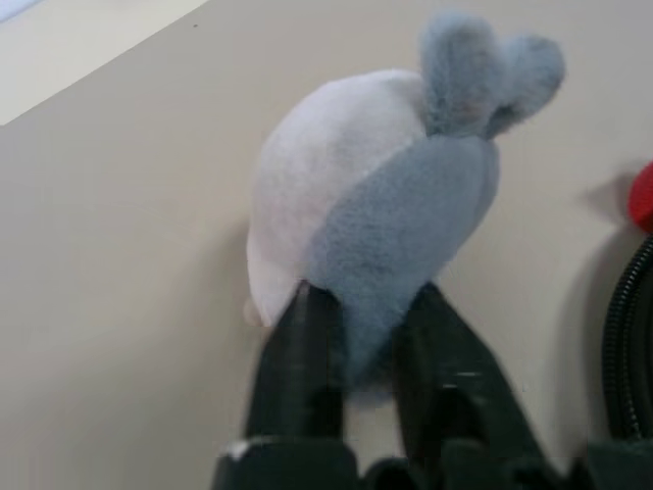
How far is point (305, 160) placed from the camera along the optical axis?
83mm

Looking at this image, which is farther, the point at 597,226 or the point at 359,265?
the point at 597,226

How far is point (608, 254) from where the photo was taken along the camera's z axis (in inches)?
5.44

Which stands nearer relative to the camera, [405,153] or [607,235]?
[405,153]

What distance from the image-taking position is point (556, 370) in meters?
0.12

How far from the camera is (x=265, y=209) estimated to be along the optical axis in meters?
0.09

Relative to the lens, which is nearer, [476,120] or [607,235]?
[476,120]

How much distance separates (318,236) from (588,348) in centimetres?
10.2

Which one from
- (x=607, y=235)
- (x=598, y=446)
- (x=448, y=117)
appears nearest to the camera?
(x=598, y=446)

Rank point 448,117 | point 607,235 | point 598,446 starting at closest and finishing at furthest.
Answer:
1. point 598,446
2. point 448,117
3. point 607,235

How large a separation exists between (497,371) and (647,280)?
0.09 m

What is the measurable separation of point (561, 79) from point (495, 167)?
2.1 centimetres

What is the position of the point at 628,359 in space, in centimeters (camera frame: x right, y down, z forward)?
(8.6, 3.2, 11.3)

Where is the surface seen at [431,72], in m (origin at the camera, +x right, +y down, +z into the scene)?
(0.019, -0.032, 0.073)

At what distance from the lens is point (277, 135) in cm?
9.6

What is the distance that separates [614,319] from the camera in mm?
119

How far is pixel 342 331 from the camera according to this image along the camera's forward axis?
75 millimetres

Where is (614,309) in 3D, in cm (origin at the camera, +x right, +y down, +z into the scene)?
(8.7, 1.9, 12.1)

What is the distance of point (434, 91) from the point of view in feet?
0.24

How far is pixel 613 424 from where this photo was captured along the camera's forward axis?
11.1 cm

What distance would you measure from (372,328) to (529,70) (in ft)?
0.19

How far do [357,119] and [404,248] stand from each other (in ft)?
0.09

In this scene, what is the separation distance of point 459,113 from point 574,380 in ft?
0.31
